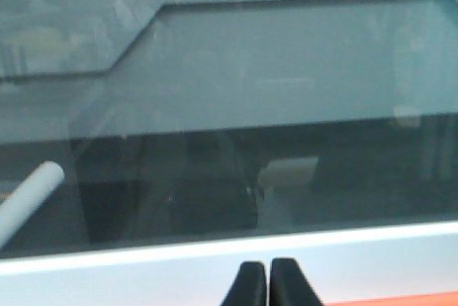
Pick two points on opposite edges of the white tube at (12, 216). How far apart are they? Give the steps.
Real size ≈ 3.3 cm
Edge pixels: (0, 204), (21, 225)
Size in pixels = sqrt((21 - 0)^2 + (225 - 204)^2) = 30 px
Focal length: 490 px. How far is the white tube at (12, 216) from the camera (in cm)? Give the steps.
Distance = focal length * real size / size in pixels = 490 * 3.3 / 30 = 53.9 cm
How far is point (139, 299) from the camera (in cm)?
22.8
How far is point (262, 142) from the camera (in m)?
0.88
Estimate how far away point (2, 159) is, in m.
0.84
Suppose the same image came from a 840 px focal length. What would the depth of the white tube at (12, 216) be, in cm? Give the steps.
Distance = focal length * real size / size in pixels = 840 * 3.3 / 30 = 92.4 cm
